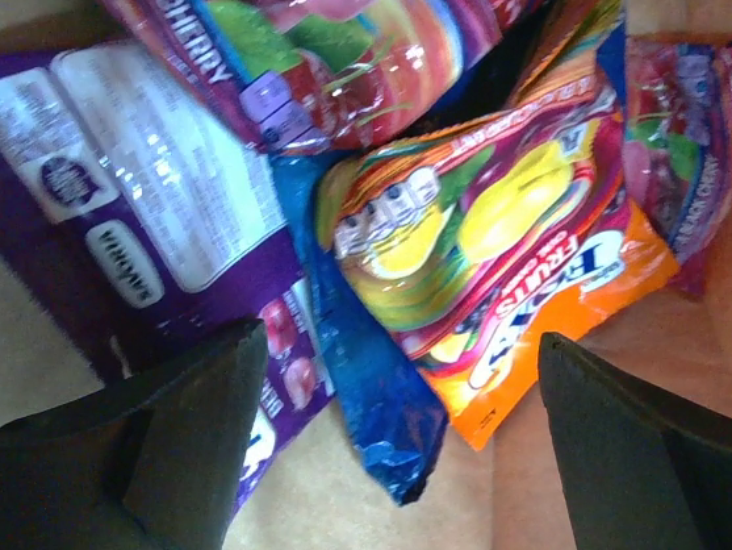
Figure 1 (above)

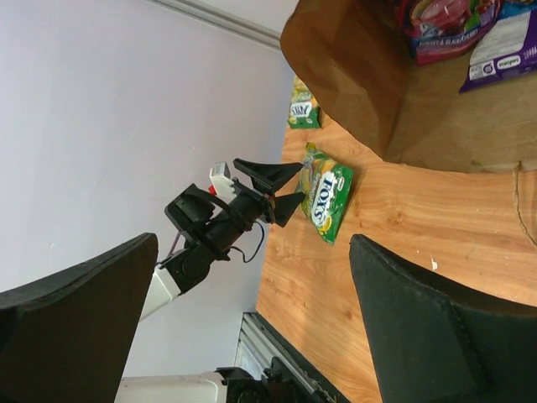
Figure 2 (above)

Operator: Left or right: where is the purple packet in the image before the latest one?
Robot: Left
